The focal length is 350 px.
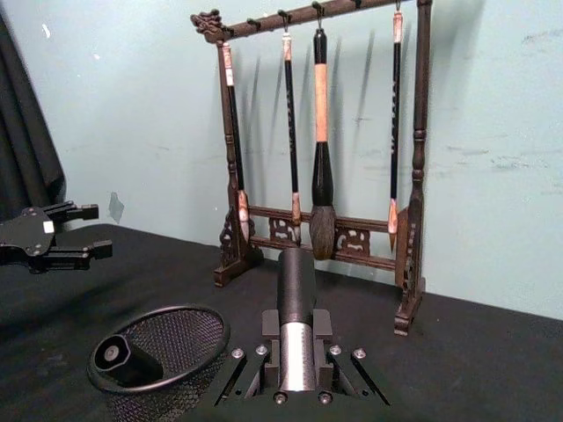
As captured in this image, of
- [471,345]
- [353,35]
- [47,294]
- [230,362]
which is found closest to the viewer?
[230,362]

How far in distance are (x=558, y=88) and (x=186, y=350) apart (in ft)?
1.315

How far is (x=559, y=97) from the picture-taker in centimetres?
31.8

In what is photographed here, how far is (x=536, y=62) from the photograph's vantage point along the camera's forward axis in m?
0.320

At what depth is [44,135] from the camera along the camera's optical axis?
878 millimetres

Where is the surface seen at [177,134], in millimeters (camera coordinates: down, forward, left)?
(-138, 626, 185)

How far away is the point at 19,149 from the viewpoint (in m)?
0.851

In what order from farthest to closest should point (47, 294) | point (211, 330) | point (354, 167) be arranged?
point (47, 294) → point (354, 167) → point (211, 330)

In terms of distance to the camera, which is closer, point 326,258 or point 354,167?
point 326,258

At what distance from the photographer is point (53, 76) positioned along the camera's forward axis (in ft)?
2.649

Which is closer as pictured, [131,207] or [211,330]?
[211,330]

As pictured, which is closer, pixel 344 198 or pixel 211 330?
pixel 211 330

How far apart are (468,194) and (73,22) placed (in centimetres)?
80.4

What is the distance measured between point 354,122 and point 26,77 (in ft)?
2.868

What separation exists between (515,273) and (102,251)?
0.449 m

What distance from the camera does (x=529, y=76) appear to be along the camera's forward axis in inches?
12.82

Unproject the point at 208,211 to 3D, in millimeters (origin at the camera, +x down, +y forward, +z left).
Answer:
(0, 633, 130)

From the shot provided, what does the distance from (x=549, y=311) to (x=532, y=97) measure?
22.5 centimetres

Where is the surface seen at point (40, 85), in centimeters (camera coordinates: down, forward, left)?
(-31.3, 85.5, 59.4)

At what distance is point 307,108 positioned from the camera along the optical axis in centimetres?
46.6

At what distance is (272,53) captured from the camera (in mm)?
472

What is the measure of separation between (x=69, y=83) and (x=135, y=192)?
11.79 inches

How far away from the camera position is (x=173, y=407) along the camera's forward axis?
0.634ft
